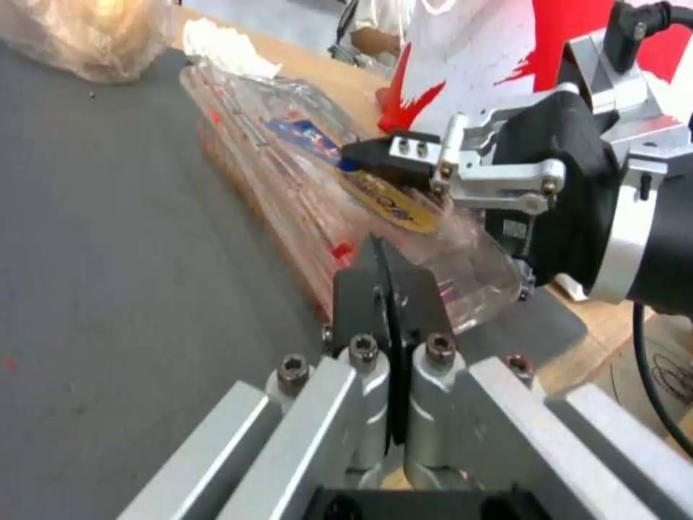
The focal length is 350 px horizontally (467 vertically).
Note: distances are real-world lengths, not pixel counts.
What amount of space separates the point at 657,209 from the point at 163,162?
22.4cm

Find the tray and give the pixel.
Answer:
(289,165)

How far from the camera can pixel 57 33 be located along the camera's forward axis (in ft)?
0.675

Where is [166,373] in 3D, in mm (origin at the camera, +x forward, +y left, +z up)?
(113, 59, -27)

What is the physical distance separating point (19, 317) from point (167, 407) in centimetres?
5.1

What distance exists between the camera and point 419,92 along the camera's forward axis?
14.74 inches

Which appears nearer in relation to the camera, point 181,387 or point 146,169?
point 181,387

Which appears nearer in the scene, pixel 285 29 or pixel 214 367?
pixel 214 367

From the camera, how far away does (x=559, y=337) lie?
0.216m

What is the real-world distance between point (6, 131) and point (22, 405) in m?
0.128

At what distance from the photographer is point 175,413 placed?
10.6 cm

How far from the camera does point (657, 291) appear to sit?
12.5 cm

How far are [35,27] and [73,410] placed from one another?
0.654 ft

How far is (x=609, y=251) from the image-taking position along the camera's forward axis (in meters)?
0.125

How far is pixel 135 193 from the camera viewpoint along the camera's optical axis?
0.553 feet

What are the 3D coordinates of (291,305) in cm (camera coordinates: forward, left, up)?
(15.7, 2.4, -1.5)

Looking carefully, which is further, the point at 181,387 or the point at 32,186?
the point at 32,186

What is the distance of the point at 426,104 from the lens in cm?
36.9
